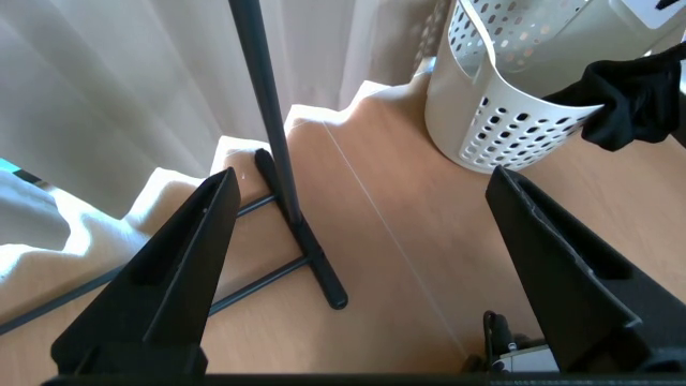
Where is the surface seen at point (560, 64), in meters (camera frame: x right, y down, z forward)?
(0.534, -0.308, 0.839)

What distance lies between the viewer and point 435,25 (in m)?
0.743

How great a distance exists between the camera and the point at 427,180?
857 mm

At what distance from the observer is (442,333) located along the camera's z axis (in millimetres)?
720

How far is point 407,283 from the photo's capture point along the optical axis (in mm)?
758

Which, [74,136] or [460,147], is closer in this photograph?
[74,136]

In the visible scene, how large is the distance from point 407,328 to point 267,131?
1.697 feet

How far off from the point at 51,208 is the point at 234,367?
0.482 meters

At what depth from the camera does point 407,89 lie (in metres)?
0.947

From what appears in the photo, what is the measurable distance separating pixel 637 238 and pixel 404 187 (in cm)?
55.9

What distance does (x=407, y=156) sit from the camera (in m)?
0.882

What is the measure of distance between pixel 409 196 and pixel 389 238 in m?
0.116

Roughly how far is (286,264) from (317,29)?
0.476 meters

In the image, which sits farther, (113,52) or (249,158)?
(249,158)

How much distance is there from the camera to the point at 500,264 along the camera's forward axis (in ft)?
2.564

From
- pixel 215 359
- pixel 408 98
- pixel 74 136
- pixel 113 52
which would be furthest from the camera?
pixel 408 98

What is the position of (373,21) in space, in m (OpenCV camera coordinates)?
(0.071, -0.350, 0.719)

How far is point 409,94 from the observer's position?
3.115 ft

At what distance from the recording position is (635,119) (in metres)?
0.573

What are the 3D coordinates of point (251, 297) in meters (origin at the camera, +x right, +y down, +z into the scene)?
(-0.183, 0.219, 0.736)

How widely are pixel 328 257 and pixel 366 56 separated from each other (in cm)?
46.2

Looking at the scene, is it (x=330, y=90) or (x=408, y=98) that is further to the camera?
(x=408, y=98)

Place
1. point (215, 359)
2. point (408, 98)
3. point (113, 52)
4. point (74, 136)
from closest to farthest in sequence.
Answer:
point (113, 52)
point (74, 136)
point (215, 359)
point (408, 98)
